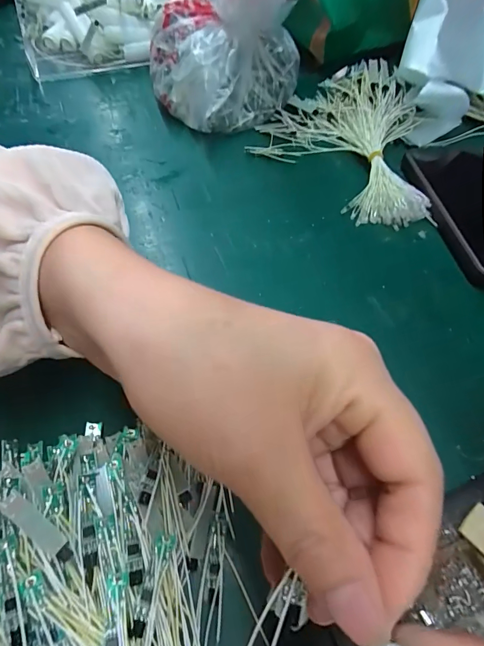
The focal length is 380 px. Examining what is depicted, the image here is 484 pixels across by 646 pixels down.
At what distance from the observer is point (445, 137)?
36.8 centimetres

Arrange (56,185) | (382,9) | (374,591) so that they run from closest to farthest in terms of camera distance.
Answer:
(374,591) → (56,185) → (382,9)

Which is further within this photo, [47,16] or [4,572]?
[47,16]

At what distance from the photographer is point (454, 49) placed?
0.354 m

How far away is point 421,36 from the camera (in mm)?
351

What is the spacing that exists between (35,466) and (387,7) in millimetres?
536

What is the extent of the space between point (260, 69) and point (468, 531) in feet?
1.344

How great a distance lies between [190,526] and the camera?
17.9 centimetres

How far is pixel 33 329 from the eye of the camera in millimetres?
166

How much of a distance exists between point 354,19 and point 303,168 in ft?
0.683

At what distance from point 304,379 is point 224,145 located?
1.071 ft

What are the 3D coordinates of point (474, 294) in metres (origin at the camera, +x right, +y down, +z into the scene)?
(0.172, -0.021, 0.282)

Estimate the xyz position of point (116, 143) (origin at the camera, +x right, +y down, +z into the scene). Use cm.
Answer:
(-12.2, -17.5, 37.2)

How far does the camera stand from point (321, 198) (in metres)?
0.328

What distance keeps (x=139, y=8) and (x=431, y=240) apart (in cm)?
42.8

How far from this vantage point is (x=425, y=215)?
0.319m

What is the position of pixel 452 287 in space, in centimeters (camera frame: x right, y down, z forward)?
(15.6, -2.6, 28.3)

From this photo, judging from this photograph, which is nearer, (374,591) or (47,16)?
(374,591)

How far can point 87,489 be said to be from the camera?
6.57 inches

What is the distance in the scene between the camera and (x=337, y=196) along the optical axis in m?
0.327

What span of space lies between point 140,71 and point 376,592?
0.531 m

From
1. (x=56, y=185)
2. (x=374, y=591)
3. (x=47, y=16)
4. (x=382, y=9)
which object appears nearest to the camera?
(x=374, y=591)

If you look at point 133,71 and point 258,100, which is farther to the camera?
point 133,71
